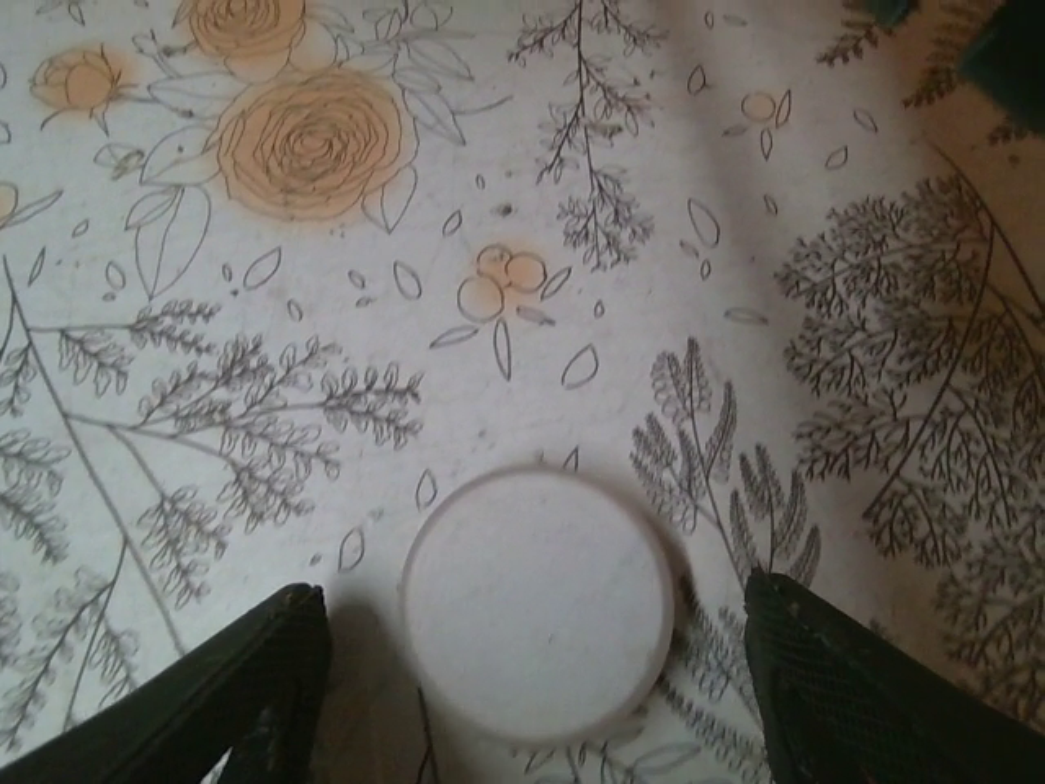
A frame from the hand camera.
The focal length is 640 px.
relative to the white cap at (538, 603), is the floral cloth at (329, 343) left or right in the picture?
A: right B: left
B
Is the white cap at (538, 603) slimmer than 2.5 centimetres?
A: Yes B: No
B
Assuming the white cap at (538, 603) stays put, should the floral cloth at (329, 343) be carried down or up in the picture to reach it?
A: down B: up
A
